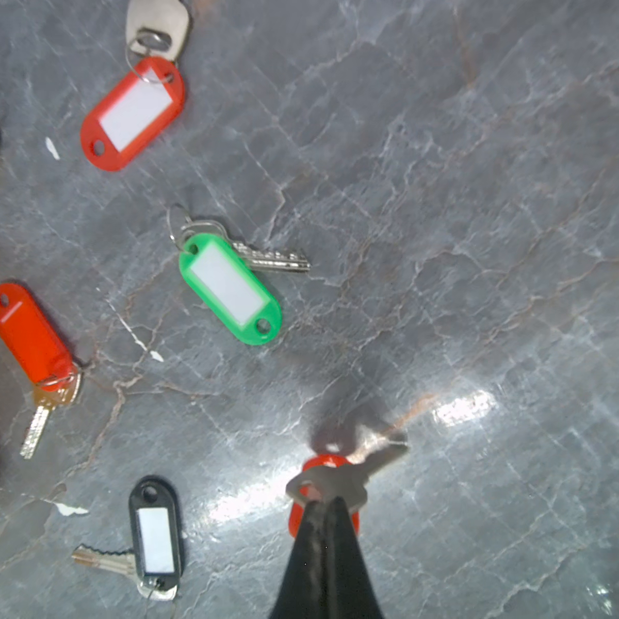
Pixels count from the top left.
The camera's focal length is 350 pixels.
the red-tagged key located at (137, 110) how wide 0.024 m
